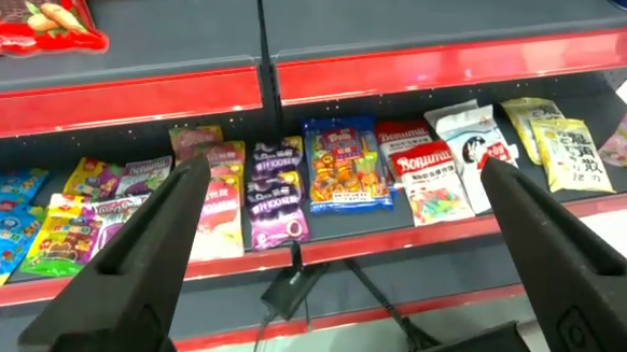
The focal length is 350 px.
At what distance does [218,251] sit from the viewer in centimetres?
65.0

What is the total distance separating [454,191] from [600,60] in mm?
359

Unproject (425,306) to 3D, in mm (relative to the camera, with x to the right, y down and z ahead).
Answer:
(312, 366, 966)

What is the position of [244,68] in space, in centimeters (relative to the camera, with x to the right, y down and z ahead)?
(-6.4, -9.9, 32.8)

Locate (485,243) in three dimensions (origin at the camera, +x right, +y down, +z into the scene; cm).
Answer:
(51.7, 20.6, 104.0)

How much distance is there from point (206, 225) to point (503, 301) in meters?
0.90

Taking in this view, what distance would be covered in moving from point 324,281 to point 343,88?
0.75m

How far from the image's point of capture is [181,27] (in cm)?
36.6

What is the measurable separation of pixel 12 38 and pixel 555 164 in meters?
0.88

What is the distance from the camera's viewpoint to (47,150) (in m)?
0.78

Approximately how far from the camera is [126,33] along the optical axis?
36.3 cm

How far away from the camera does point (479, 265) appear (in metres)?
1.01

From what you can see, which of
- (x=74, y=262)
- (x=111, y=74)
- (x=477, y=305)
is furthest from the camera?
(x=477, y=305)

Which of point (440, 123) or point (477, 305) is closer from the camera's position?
point (440, 123)

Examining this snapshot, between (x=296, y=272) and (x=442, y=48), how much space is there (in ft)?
2.44

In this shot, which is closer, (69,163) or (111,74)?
(111,74)

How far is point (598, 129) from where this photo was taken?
2.593 ft

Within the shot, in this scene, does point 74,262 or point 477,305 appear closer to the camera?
point 74,262

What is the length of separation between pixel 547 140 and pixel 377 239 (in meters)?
0.44

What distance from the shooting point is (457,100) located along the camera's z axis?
2.675 ft

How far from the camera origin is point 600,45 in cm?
35.1

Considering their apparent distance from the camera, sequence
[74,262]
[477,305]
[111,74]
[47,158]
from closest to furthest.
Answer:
[111,74] < [74,262] < [47,158] < [477,305]

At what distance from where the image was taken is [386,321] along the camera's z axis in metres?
0.97
